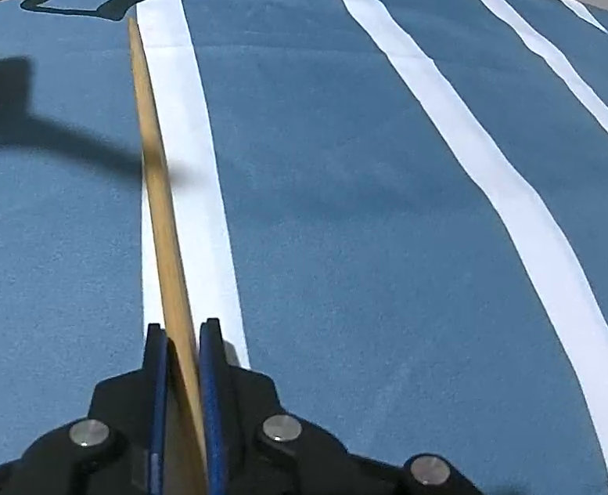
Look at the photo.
**Looking at this photo, what's the depth of the point at column 30, row 195? No need to be exact.**
6 inches

**What's the range from the camera to the point at column 435, row 487? No need to be exact.**
3 inches

**Which of the point at column 24, row 112 and the point at column 142, row 347 is at the front, depth-wise?**
The point at column 142, row 347

**How far from the camera would you say the point at column 383, row 152 is? No need to be exact.**
8 inches

**distance camera the point at column 377, row 479
No need to be exact.**
3 inches

**Tell me how far into the scene the point at column 48, row 490 sits, measured from the camera. No need to be exact.**
2 inches

